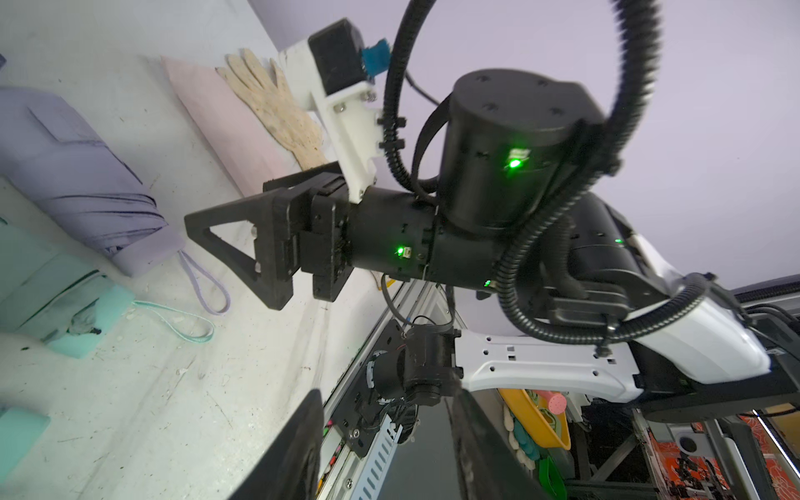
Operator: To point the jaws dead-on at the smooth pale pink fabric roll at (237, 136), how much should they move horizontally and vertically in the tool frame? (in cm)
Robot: left: 20.0 cm; up: 4.3 cm
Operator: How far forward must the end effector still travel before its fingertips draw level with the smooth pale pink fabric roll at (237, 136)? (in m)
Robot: 0.319 m
